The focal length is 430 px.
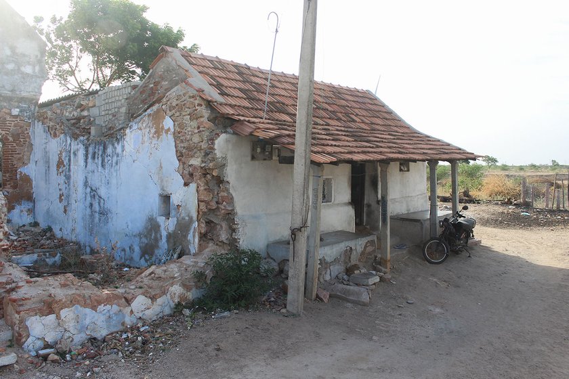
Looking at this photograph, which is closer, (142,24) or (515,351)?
(515,351)

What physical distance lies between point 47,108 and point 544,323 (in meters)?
12.7

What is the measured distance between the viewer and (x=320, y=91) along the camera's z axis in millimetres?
11688

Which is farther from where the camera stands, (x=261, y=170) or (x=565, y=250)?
(x=565, y=250)

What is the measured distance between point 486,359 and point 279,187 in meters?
4.44

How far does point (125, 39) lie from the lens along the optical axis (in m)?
20.3

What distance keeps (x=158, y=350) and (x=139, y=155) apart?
439 centimetres

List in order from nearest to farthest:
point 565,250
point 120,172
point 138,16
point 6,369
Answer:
point 6,369, point 120,172, point 565,250, point 138,16

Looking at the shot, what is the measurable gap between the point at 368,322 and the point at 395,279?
7.24 ft

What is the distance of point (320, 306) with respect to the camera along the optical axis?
7.06 metres

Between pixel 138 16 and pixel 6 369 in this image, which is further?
pixel 138 16

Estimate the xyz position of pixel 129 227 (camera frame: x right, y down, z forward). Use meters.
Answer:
(-3.20, 0.79, 8.90)

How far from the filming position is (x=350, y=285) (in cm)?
779

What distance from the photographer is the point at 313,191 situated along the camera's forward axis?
278 inches

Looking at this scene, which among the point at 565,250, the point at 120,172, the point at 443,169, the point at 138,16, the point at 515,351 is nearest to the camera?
the point at 515,351

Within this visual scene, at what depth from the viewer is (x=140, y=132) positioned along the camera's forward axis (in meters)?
8.53

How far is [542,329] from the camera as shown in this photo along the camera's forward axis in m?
6.70

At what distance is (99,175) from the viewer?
31.7 feet

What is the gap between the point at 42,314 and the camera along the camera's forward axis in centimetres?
506

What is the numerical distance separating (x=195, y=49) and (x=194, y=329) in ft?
64.7

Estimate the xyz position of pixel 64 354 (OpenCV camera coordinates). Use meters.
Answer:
(-2.62, 1.96, 5.11)

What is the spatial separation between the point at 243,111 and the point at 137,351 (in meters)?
4.35

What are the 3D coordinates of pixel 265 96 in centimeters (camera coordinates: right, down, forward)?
(-39, -197, 911)
